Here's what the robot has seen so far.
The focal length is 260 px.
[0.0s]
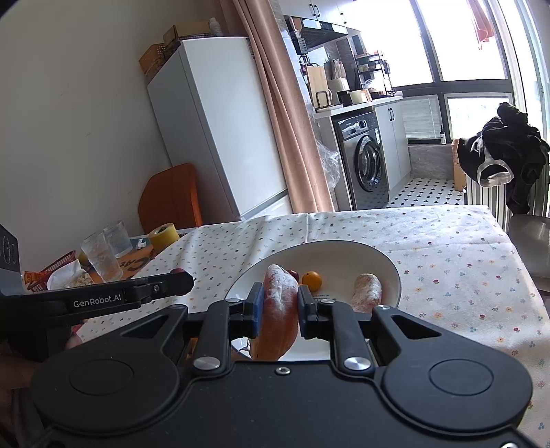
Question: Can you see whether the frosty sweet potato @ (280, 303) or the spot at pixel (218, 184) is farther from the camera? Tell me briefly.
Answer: The spot at pixel (218, 184) lies farther out.

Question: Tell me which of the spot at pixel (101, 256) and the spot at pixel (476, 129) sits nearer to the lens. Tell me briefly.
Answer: The spot at pixel (101, 256) is in front.

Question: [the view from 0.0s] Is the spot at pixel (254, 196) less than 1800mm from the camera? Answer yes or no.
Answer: yes

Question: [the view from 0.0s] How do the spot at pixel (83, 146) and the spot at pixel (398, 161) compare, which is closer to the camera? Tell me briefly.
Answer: The nearer one is the spot at pixel (83, 146).

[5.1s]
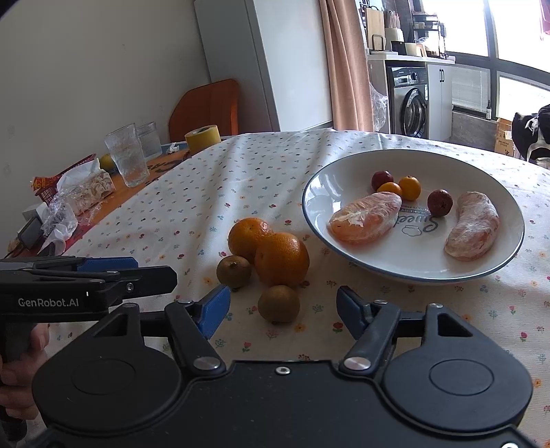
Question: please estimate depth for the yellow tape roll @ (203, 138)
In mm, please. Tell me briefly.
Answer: 535mm.

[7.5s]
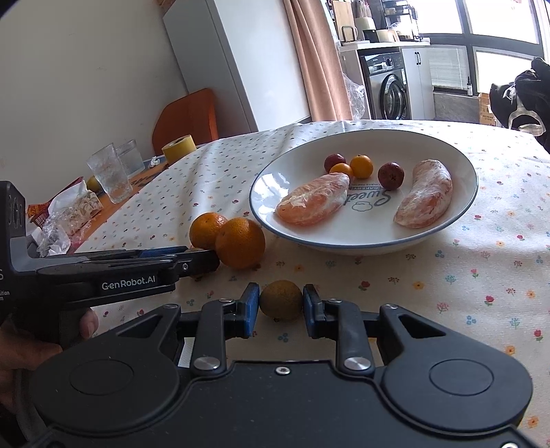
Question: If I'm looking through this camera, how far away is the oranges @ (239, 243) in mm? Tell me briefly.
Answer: Looks like 193mm.

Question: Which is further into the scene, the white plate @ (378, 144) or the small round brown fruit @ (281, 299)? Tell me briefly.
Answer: The white plate, by depth.

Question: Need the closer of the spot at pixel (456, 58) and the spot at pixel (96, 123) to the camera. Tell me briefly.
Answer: The spot at pixel (96, 123) is closer.

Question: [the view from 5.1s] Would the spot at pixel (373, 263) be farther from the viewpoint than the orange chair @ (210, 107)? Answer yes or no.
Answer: no

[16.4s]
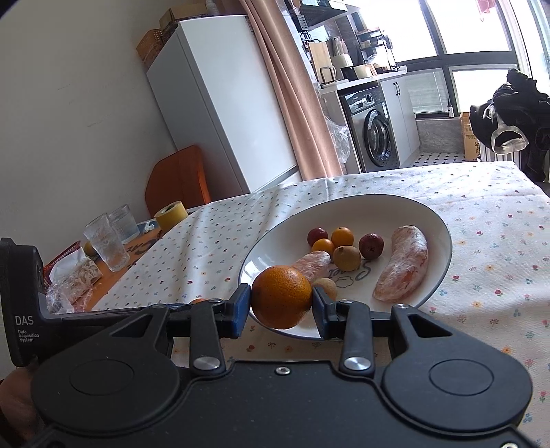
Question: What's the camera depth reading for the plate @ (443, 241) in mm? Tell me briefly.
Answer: The camera is 191mm from the plate @ (443, 241).

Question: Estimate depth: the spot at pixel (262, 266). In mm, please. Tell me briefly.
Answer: Estimated at 279mm.

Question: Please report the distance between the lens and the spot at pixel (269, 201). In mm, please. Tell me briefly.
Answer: Depth: 525mm.

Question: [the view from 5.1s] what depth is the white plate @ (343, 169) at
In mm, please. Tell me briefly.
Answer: Roughly 273mm from the viewpoint.

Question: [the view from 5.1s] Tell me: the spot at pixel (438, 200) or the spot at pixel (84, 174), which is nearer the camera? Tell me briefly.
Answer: It's the spot at pixel (438, 200).

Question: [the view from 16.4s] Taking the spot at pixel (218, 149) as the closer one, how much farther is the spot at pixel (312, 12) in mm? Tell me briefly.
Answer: That's about 375mm.

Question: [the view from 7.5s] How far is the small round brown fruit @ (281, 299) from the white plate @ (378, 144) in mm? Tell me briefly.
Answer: It comes to 231mm.

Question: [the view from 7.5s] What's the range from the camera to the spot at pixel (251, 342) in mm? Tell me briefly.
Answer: I'd estimate 155mm.

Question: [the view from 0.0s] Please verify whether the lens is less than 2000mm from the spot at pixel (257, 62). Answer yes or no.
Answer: yes

